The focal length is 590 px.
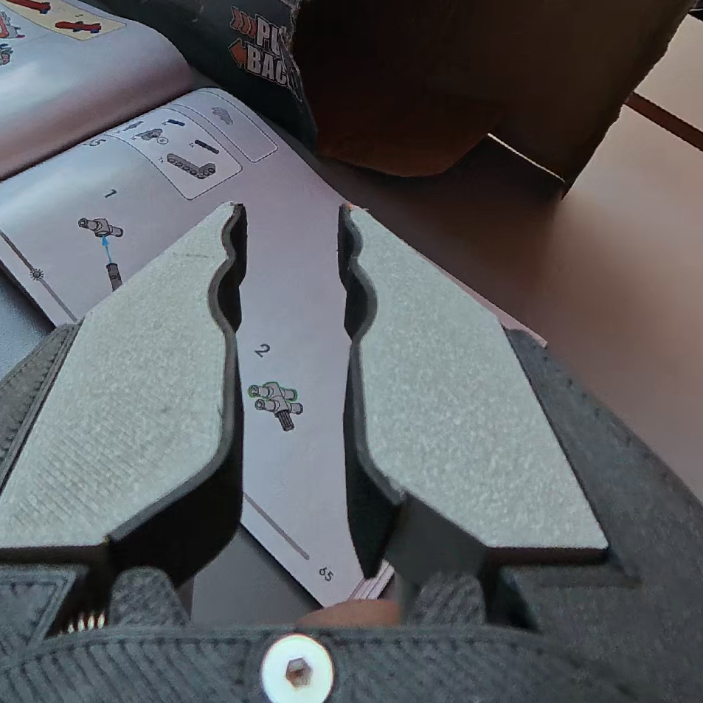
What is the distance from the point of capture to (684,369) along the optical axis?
248 mm

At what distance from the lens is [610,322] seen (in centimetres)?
25.1

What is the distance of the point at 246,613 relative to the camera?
0.534ft

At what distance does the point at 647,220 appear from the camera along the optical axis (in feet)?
0.970

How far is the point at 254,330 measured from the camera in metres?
0.205

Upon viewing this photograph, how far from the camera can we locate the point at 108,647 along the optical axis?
2.12 inches

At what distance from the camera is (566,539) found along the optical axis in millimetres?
71

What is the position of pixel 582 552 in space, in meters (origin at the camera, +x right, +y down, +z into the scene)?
(0.024, 0.020, 0.070)

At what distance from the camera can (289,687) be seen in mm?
57

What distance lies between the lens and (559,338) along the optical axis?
0.240m
